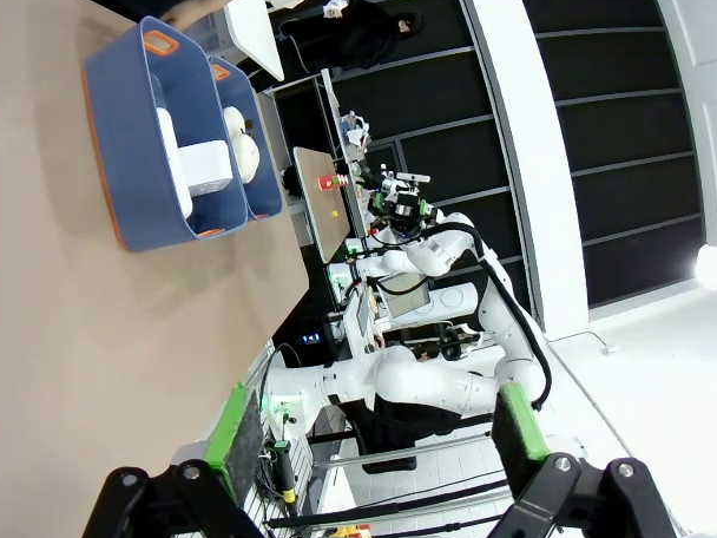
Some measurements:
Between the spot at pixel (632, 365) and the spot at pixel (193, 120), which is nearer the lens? The spot at pixel (193, 120)
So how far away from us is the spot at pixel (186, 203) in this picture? 0.46 meters
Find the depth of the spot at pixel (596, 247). 4.07 meters
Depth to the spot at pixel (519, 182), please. 4.09 meters
